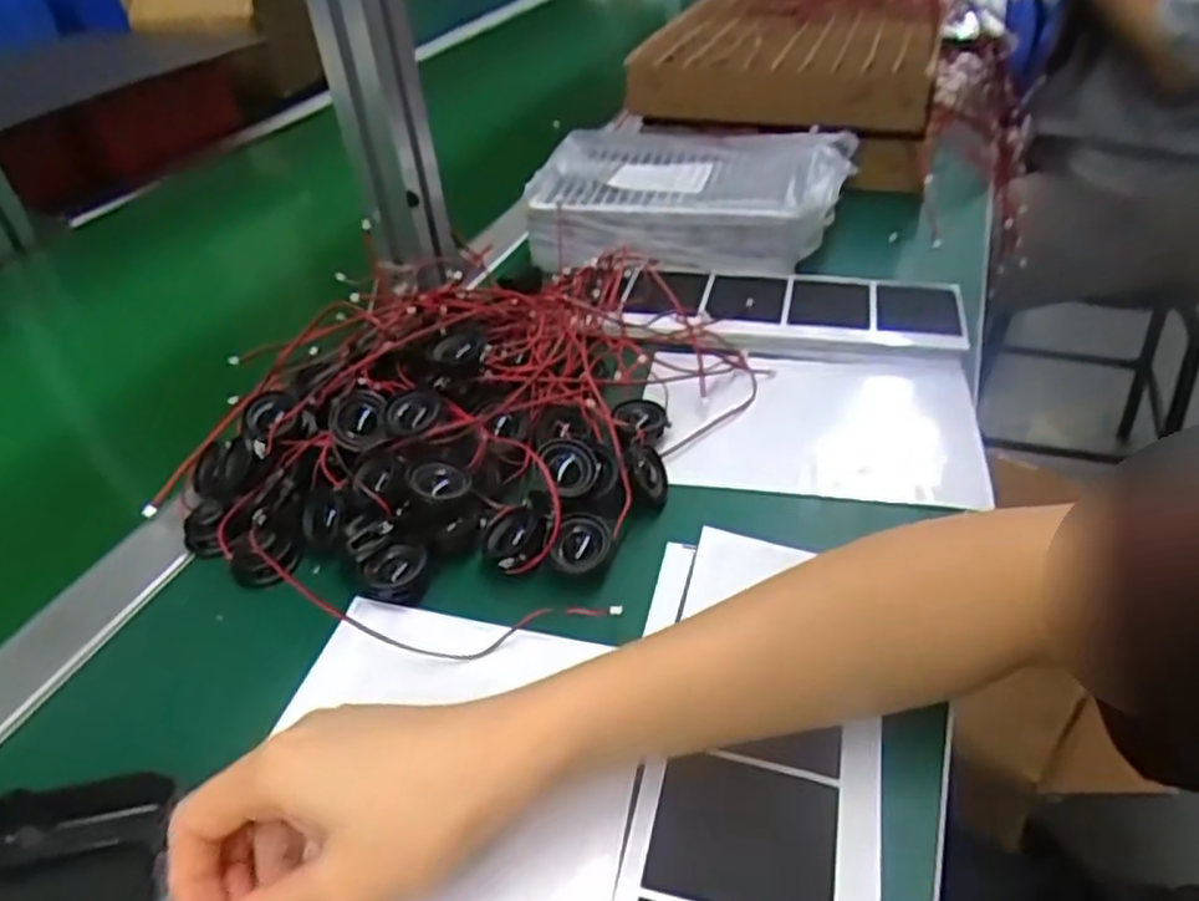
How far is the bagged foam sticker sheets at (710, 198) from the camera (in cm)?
60.7
